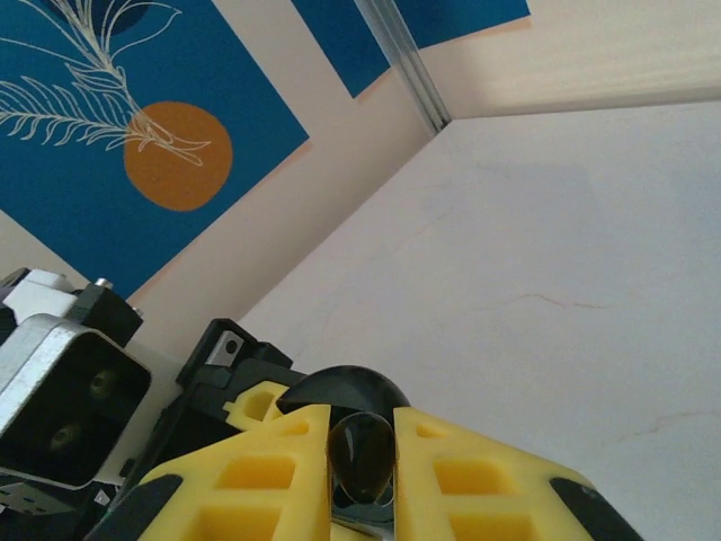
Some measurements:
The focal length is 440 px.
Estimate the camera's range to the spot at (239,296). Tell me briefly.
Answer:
I'd estimate 76.9 cm.
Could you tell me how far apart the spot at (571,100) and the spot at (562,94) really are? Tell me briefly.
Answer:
Roughly 1.6 cm.
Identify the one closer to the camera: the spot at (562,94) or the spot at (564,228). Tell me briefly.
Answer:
Closer: the spot at (564,228)
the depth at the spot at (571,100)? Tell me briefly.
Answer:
Depth: 61.6 cm.
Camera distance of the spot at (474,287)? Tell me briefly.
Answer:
Estimated at 45.5 cm.
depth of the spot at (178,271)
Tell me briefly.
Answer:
About 70.8 cm.
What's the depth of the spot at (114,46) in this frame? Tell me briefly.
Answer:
It's about 59.8 cm away.
